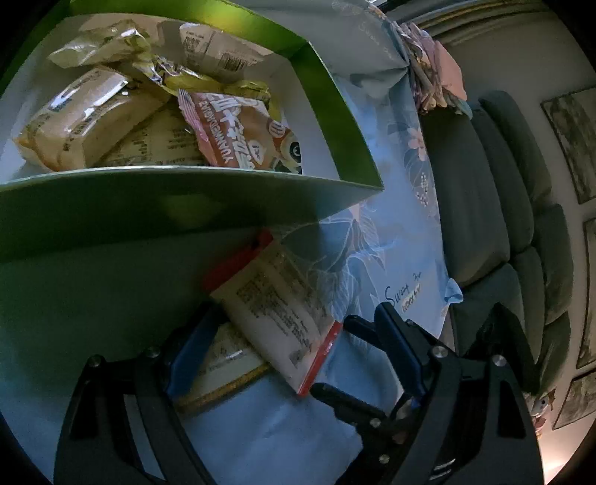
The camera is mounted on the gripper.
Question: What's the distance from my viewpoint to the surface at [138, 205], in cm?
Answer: 6.9 centimetres

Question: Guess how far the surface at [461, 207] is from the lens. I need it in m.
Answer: 0.649 metres

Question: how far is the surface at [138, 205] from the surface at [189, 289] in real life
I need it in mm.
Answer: 61 millimetres

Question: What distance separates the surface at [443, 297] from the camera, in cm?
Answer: 53.0 centimetres

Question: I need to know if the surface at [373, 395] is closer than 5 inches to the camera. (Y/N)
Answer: N

